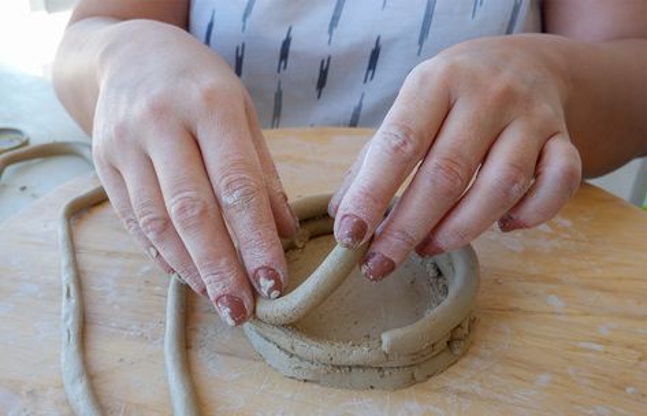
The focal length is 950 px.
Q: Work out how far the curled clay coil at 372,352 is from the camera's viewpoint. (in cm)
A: 43.5 cm
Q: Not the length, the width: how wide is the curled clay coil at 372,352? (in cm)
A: 10.3 cm
